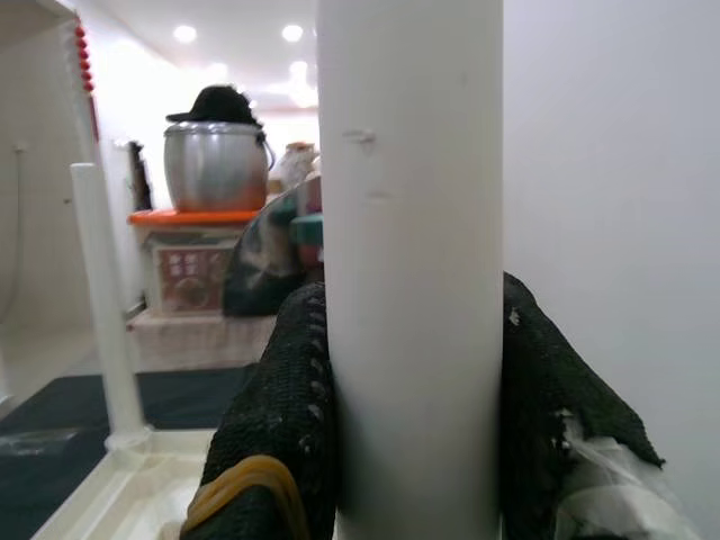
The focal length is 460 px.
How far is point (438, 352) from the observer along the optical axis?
0.205 ft

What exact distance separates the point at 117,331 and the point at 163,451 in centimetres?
16.2

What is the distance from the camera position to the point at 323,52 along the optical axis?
0.064 meters

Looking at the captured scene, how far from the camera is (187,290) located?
3.850 ft

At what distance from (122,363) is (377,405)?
1.930 ft

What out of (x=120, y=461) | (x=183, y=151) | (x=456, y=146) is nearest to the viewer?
(x=456, y=146)

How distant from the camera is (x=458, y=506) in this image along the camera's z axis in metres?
0.066

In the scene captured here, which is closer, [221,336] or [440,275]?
[440,275]

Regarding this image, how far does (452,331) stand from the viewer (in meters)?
0.062

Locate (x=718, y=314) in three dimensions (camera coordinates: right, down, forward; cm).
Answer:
(27.1, 3.6, 34.3)

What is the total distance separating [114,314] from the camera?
1.781 feet

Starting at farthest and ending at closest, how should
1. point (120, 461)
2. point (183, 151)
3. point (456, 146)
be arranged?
point (183, 151) → point (120, 461) → point (456, 146)

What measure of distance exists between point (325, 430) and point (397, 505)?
0.019 meters

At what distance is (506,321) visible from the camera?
71 millimetres

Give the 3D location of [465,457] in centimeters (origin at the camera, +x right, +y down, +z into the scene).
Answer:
(1.5, 2.7, 6.5)

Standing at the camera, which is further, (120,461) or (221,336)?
(221,336)

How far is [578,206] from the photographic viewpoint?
507mm

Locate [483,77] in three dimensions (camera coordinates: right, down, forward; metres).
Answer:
(0.016, -0.025, 0.059)

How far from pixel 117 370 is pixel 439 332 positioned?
60.0 centimetres

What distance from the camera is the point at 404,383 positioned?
63mm

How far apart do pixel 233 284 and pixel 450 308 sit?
1.133 m

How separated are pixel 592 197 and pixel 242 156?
0.904m

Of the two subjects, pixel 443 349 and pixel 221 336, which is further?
pixel 221 336
